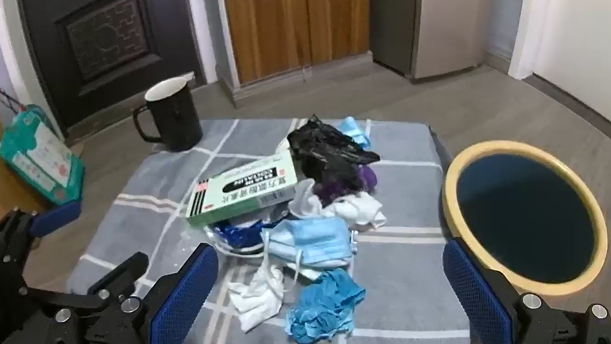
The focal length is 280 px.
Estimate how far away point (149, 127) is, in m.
0.97
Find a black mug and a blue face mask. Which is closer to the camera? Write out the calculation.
Black mug: at (170, 103), depth ≈ 39.2 cm
Blue face mask: at (320, 243), depth ≈ 26.5 cm
Compare the depths: 26.5 < 39.2
Closer to the camera: blue face mask
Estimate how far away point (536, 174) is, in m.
0.37
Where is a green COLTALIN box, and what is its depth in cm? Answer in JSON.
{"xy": [259, 184], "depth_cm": 28.3}
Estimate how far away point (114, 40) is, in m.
0.95
